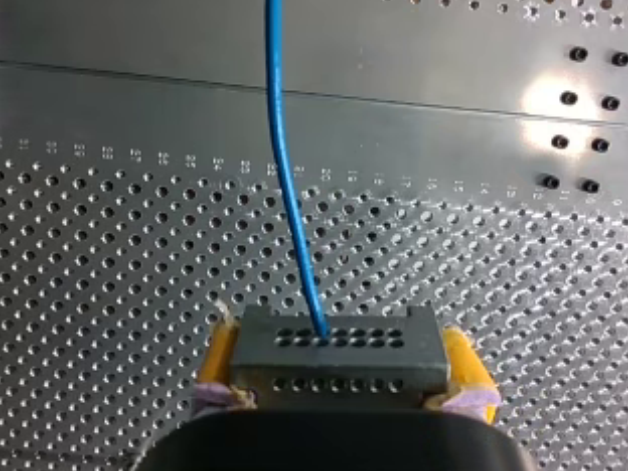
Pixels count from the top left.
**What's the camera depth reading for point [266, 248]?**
47.2 cm

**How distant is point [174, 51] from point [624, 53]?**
31.2 cm

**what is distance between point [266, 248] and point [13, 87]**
21.1 cm

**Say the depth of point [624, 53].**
42.0 cm

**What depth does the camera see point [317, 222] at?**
46.0 cm

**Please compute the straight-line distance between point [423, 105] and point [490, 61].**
5.4 cm

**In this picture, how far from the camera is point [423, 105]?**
43.7 cm

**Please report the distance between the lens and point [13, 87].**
43.7 cm

